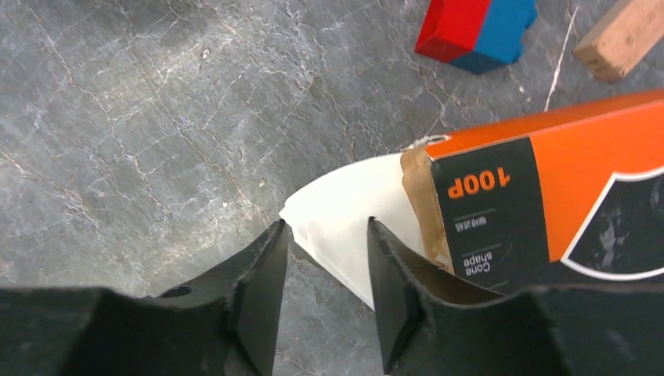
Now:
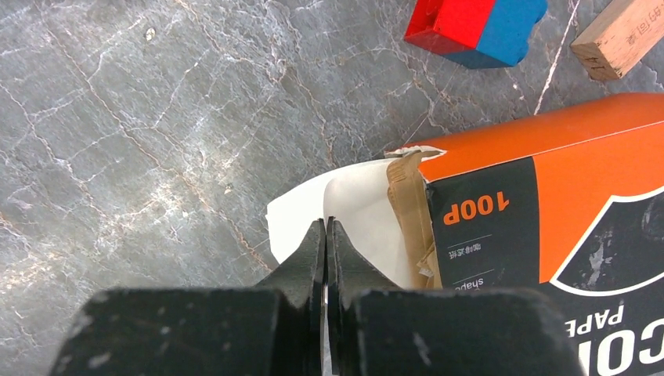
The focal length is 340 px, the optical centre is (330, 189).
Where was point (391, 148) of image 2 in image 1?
[406, 145]
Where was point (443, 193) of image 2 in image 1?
[447, 168]
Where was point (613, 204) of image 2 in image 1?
[616, 182]
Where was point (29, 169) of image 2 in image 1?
[106, 163]
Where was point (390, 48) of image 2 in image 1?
[402, 59]
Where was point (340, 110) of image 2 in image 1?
[359, 112]
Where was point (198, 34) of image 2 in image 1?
[242, 52]
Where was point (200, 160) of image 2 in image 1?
[239, 157]
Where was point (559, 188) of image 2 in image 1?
[558, 165]
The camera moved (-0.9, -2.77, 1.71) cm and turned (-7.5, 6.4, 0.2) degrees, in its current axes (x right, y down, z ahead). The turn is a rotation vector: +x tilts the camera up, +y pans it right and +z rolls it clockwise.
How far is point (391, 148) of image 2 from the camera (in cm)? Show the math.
Match in image 1: (406, 145)
Lens distortion: small
Without the rotation = (406, 145) rotated by (7.5, -6.4, -0.2) degrees = (368, 100)
Parallax in y = 100 - 148 = -48 px
Pixels from centre = 100 - 189 = -89 px
Depth = (focal length * move down - pixels from centre * move ahead) / parallax = (340 * (-2.77) - (-89) * 1.71) / (-48) = (-941.8 - (-152.19)) / (-48) = -789.61 / (-48) = 16.5 cm
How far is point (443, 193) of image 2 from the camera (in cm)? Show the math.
Match in image 1: (447, 168)
Lens distortion: small
Without the rotation = (447, 168) rotated by (7.5, -6.4, -0.2) degrees = (407, 124)
Parallax in y = 124 - 193 = -69 px
Pixels from centre = 124 - 189 = -65 px
Depth = (focal length * move down - pixels from centre * move ahead) / parallax = (340 * (-2.77) - (-65) * 1.71) / (-69) = (-941.8 - (-111.15)) / (-69) = -830.65 / (-69) = 12.0 cm
